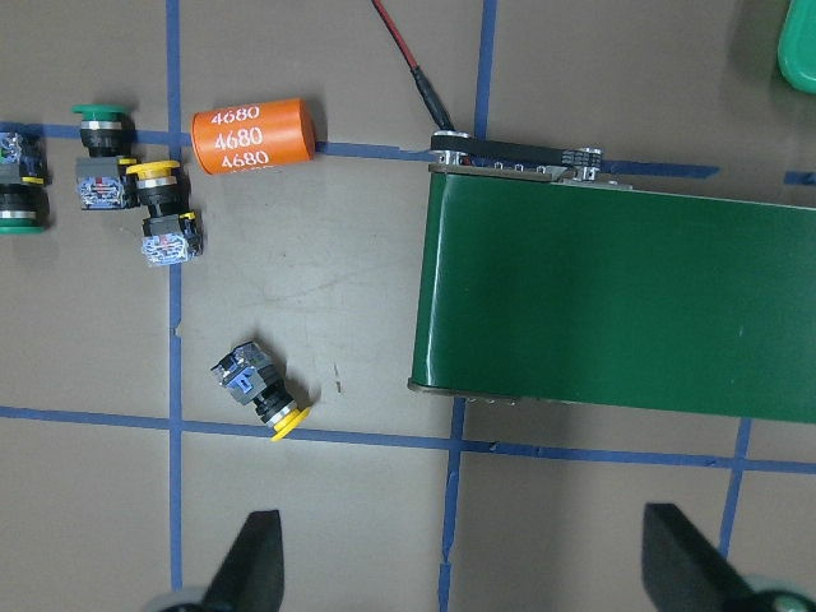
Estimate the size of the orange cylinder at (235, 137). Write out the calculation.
Real size ~ 8.6 cm
Edges: (192, 144), (312, 127)
Size in the image = sqrt((312 - 192)**2 + (144 - 127)**2) = 121 px
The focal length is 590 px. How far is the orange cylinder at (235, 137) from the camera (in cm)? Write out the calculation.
Distance = focal length * real size / size in the image = 590 * 8.6 / 121 = 41.9 cm
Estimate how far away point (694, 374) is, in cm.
41.3
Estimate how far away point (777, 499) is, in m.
0.505
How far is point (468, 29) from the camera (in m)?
0.444
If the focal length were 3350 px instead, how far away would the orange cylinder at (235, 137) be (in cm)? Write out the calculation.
Distance = focal length * real size / size in the image = 3350 * 8.6 / 121 = 238.1 cm
